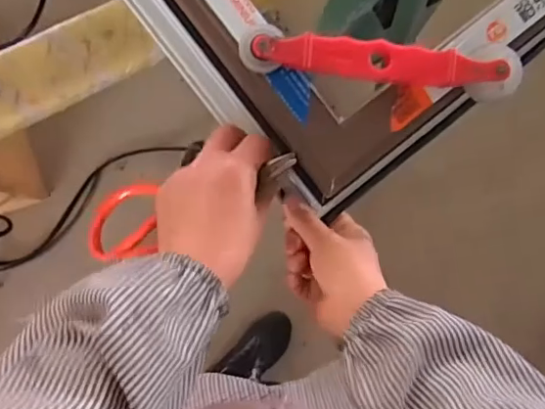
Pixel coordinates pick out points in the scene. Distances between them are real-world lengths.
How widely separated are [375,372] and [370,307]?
4.4cm

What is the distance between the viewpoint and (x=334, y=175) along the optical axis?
15.50 inches

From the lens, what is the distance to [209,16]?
38.7 centimetres

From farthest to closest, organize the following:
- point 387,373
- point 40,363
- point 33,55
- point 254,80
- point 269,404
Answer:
point 269,404 > point 33,55 > point 254,80 > point 387,373 > point 40,363

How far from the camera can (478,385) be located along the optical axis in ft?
1.10

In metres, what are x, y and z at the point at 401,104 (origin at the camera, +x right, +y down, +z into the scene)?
(0.094, -0.073, 0.396)

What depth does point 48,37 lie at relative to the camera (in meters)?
0.44

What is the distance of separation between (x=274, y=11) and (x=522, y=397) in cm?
120.1

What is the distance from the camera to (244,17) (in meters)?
0.39

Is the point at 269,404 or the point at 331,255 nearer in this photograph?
the point at 331,255

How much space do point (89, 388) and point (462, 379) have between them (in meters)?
0.22

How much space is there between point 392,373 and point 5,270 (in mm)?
1133

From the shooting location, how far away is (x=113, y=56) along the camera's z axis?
17.67 inches

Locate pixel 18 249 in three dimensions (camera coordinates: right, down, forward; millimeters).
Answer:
(-566, 99, 1241)

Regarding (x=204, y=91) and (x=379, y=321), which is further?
(x=204, y=91)

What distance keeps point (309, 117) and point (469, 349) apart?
19.0 cm

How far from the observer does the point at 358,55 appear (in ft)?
1.23

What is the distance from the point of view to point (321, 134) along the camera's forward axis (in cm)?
39.1

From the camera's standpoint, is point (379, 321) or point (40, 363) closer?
point (40, 363)

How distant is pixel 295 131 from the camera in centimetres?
39.1

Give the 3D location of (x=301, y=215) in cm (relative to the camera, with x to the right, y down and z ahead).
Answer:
(2.3, 0.9, 43.5)

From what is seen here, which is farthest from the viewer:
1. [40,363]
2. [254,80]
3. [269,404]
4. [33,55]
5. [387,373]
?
[269,404]

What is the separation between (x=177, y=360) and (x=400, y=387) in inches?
5.55
